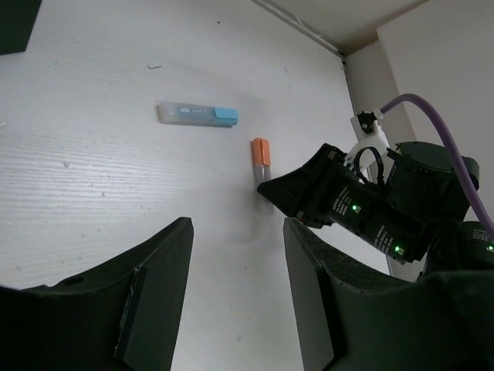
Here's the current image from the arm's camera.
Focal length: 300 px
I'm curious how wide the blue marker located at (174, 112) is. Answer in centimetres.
2.4 cm

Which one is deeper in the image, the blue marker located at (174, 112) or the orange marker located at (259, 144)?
the orange marker

